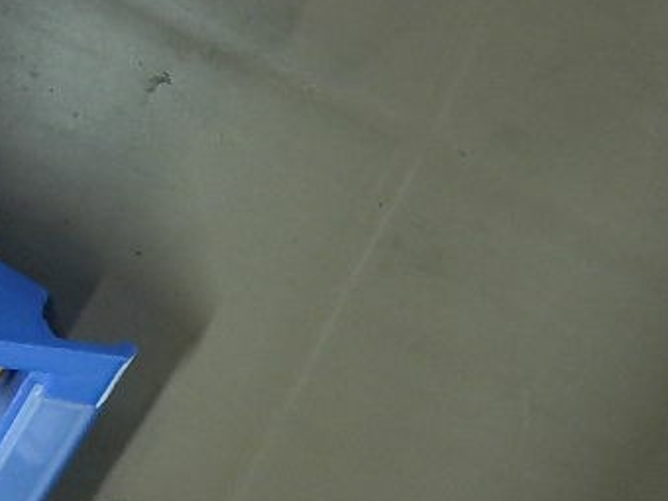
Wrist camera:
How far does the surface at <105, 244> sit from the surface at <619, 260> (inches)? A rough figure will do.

About 10 in.

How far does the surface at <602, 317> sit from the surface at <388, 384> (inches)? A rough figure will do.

About 4 in.

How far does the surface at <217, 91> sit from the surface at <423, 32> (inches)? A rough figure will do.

About 4 in.

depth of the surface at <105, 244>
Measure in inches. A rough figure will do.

About 17 in.

